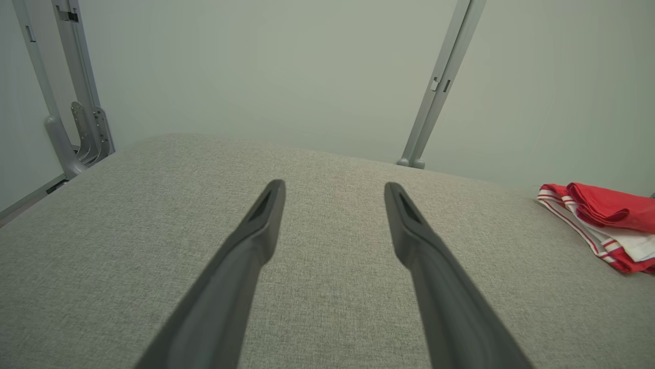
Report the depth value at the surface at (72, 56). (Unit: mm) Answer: 609 mm.
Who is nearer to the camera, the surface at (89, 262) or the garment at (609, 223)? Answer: The surface at (89, 262).
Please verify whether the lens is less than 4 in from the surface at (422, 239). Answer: Yep.
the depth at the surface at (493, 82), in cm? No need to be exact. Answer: 65 cm.
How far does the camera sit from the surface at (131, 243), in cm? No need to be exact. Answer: 22 cm.
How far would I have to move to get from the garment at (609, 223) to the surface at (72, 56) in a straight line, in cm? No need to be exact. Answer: 114 cm.
